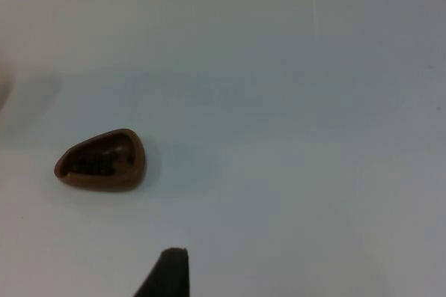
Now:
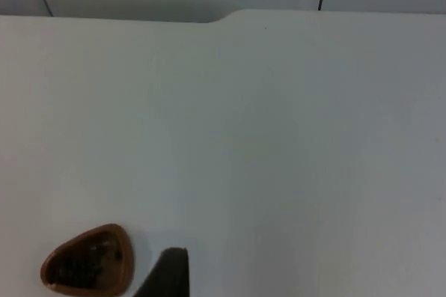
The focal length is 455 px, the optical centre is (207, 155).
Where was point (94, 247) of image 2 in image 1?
[108, 151]
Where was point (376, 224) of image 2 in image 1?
[379, 129]
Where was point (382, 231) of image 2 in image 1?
[385, 133]
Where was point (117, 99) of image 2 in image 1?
[131, 48]
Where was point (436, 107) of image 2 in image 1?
[426, 44]
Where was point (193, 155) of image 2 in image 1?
[202, 85]
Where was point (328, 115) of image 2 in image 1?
[327, 53]
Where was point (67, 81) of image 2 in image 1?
[86, 37]
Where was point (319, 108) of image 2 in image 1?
[319, 48]
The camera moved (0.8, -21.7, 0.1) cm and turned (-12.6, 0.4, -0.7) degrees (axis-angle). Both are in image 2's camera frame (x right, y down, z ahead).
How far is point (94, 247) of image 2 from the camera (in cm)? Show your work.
Same point in image 1: (108, 151)
Lens distortion: small
Corrected for the turn = (108, 151) rotated by (12.6, -0.4, 0.7) degrees = (103, 48)
Parallax in y = 48 - 247 = -199 px
Pixels from centre = 48 - 155 = -107 px
Depth = (focal length × move down - pixels from centre × move ahead) / parallax = (455 × (-21.7) - (-107) × 0.1) / (-199) = (-9873.5 - (-10.7)) / (-199) = -9862.8 / (-199) = 49.6 cm
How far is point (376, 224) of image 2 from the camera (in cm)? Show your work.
Same point in image 1: (379, 129)
Lens distortion: small
Corrected for the turn = (379, 129) rotated by (12.6, -0.4, 0.7) degrees = (383, 28)
Parallax in y = 28 - 224 = -196 px
Pixels from centre = 28 - 155 = -127 px
Depth = (focal length × move down - pixels from centre × move ahead) / parallax = (455 × (-21.7) - (-127) × 0.1) / (-196) = (-9873.5 - (-12.7)) / (-196) = -9860.8 / (-196) = 50.3 cm
